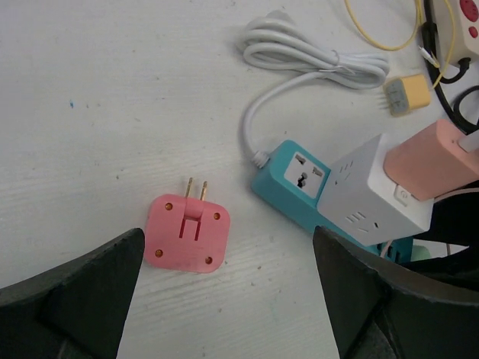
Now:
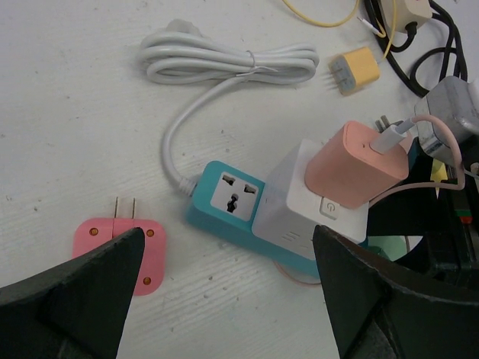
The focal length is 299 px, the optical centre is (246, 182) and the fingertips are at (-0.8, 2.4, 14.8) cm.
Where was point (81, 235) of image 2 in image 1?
[157, 208]
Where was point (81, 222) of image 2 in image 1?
[158, 196]
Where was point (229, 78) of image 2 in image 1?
[311, 72]
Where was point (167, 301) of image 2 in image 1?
[219, 283]
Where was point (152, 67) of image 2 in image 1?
[250, 48]
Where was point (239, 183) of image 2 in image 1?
[308, 164]
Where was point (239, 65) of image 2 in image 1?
[324, 62]
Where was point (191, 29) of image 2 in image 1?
[289, 21]
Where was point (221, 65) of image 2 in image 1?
[309, 57]
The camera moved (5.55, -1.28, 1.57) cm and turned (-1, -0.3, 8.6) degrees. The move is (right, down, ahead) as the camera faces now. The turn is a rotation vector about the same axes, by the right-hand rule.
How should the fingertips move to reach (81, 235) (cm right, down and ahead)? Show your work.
Same point in image 1: (157, 208)
Lens distortion: small
With the camera's turn undone = (157, 208) rotated by (1, 0.3, -8.6) degrees = (163, 216)
Disparity in x = 163 − 81 = 82 px
Pixels from centre = 163 − 246 = -83 px
Depth = (focal length × move right − pixels from centre × move ahead) ÷ disparity = (299 × 5.55 − (-83) × 1.57) ÷ 82 = (1659.45 − (-130.31)) ÷ 82 = 1789.76 ÷ 82 = 21.8 cm
Right of the camera = (x − centre x) × depth ÷ focal length = (81 − 246) × 21.8 ÷ 299 = -12.0 cm
Down from the camera = (y − centre y) × depth ÷ focal length = (235 − 182) × 21.8 ÷ 299 = 3.9 cm
From the fingertips = (right, down, depth) − fingertips = (-12.0, 3.9, 21.8) − (-0.8, 2.4, 14.8) = (-11.2, 1.5, 7.0) cm
Between the fingers? no
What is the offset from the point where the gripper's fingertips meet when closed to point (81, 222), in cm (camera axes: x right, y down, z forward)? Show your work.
Same point in image 1: (158, 196)
Lens distortion: small
With the camera's turn undone = (158, 196) rotated by (1, 0.3, -8.6) degrees = (162, 204)
Disparity in x = 162 − 81 = 81 px
Pixels from centre = 162 − 246 = -84 px
Depth = (focal length × move right − pixels from centre × move ahead) ÷ disparity = (299 × 5.55 − (-84) × 1.57) ÷ 81 = (1659.45 − (-131.88)) ÷ 81 = 1791.33 ÷ 81 = 22.1 cm
Right of the camera = (x − centre x) × depth ÷ focal length = (81 − 246) × 22.1 ÷ 299 = -12.2 cm
Down from the camera = (y − centre y) × depth ÷ focal length = (222 − 182) × 22.1 ÷ 299 = 3.0 cm
From the fingertips = (right, down, depth) − fingertips = (-12.2, 3.0, 22.1) − (-0.8, 2.4, 14.8) = (-11.4, 0.6, 7.3) cm
Between the fingers? no
